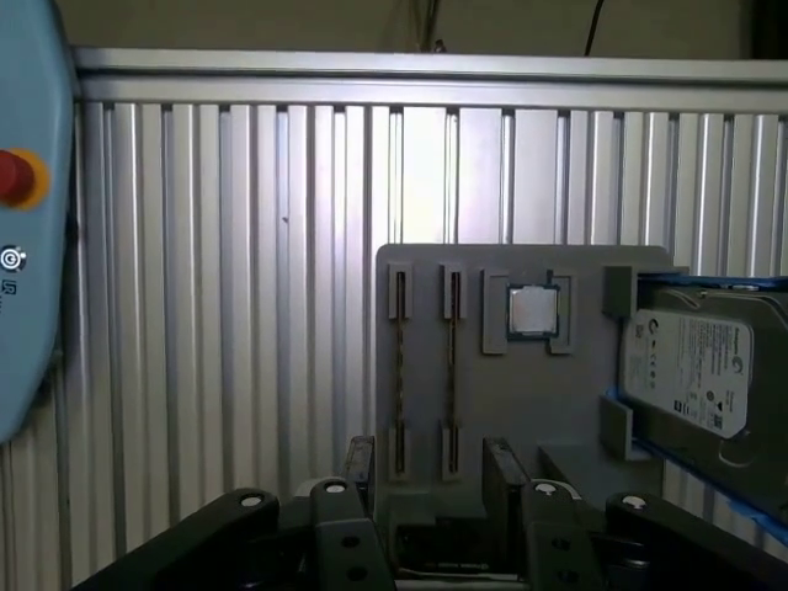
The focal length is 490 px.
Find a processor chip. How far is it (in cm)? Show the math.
Position in the image: (532, 310)
Edge pixels: (533, 286), (533, 336)
Span in the image = 336 - 286 = 50 px
Actual span ≈ 3.4 cm
Depth = focal length × actual span / span in the image = 490 × 3.4 / 50 = 33.3 cm
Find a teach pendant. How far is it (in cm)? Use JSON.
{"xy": [25, 246], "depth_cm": 29.9}
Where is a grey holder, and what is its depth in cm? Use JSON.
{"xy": [494, 408], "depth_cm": 34.3}
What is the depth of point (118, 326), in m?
0.34
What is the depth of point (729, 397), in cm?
23.5
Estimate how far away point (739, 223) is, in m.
0.35
